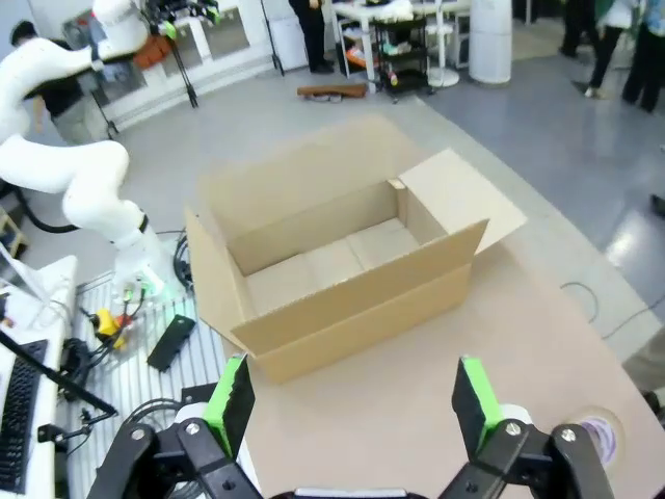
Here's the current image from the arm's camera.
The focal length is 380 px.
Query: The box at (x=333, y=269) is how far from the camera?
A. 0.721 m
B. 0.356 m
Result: A.
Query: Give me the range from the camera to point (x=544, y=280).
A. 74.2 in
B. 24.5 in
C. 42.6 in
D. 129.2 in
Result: B.
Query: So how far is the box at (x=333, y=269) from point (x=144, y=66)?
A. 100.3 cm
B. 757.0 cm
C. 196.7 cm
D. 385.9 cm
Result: D.
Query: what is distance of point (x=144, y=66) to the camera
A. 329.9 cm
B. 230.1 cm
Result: A.
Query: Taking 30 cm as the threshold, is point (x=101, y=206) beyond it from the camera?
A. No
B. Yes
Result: B.
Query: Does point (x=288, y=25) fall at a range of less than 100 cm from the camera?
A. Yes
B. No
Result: B.
